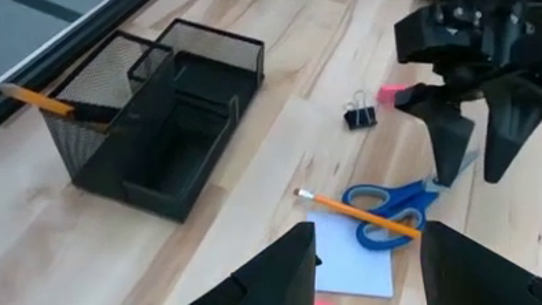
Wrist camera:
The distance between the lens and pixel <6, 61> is 1.788 m.
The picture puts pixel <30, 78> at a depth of 0.471 m.
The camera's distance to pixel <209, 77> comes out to 0.520 m.
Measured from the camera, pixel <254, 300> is 0.067 m away.
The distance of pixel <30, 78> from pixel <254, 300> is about 0.474 m.
